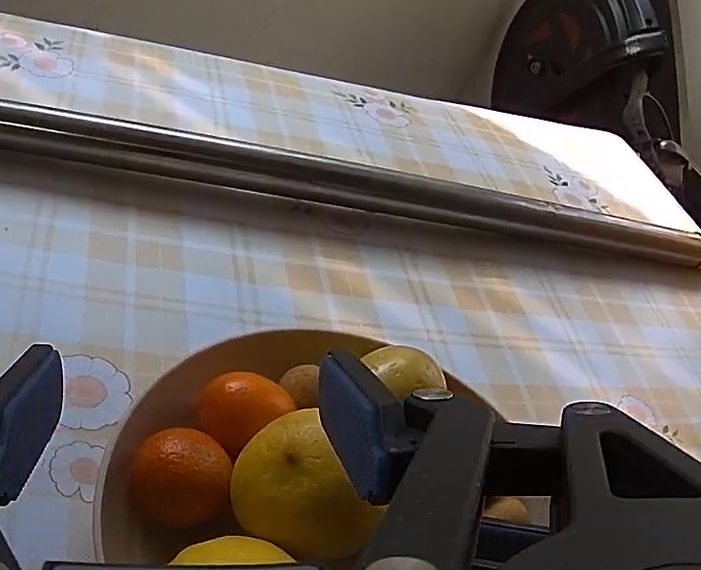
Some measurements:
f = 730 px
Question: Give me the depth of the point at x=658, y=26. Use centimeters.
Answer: 117.1 centimeters, roughly.

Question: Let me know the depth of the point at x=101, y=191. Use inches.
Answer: 14.9 inches.

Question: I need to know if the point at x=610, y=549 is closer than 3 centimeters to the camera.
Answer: nope

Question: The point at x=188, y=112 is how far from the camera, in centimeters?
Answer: 47.1 centimeters.

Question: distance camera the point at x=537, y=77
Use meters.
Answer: Looks like 1.438 meters.

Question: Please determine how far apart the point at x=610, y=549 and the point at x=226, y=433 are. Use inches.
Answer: Around 8.6 inches.

